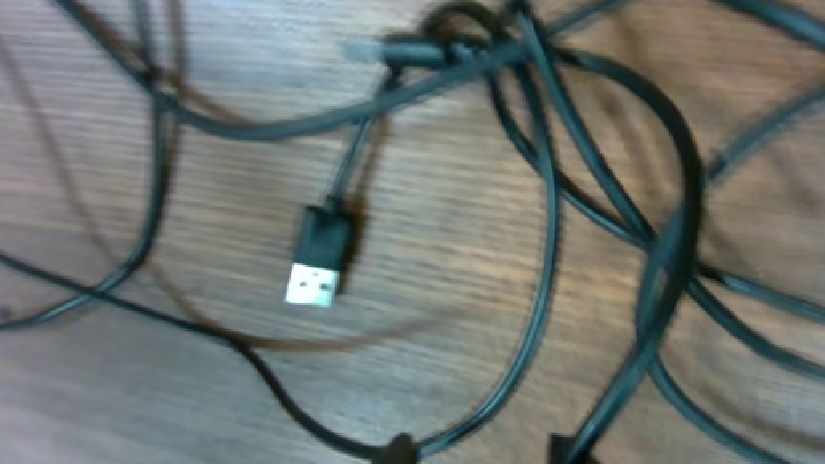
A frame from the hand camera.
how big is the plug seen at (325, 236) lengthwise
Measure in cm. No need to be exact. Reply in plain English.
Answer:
The true length of the plug seen at (325, 236), not its pixel size, is 3 cm.
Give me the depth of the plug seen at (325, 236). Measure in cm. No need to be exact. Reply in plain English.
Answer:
The z-distance from the camera to the plug seen at (325, 236) is 15 cm.
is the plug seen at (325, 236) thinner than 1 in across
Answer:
yep
